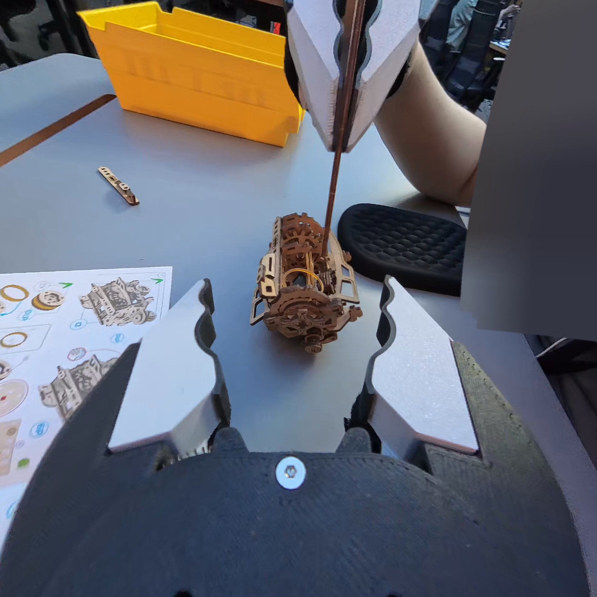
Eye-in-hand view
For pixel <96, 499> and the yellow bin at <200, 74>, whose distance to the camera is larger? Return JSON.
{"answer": "yellow bin at <200, 74>"}
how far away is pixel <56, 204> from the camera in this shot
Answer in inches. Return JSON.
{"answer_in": 10.1}
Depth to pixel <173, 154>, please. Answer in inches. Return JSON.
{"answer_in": 13.8}
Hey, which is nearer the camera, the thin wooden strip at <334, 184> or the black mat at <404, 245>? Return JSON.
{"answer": "thin wooden strip"}
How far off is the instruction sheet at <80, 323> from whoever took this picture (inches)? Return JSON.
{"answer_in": 7.4}
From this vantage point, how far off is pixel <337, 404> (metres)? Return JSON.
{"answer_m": 0.186}
